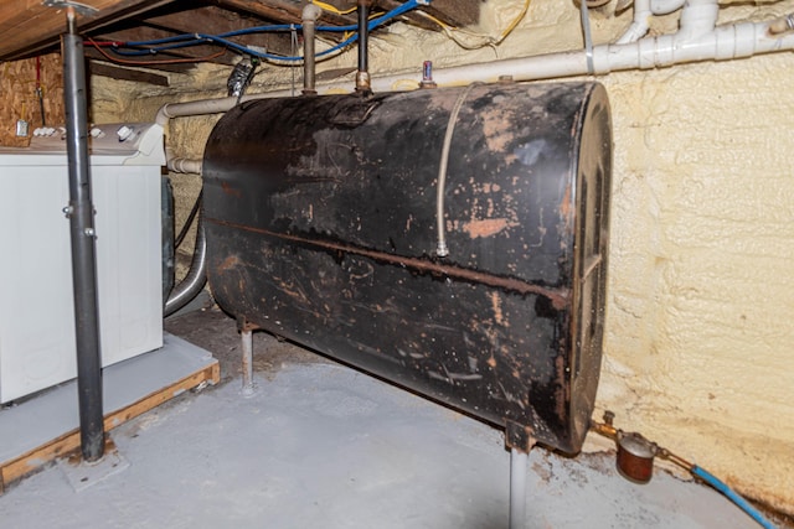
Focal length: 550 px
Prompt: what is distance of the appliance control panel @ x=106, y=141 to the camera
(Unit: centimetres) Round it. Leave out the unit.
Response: 243

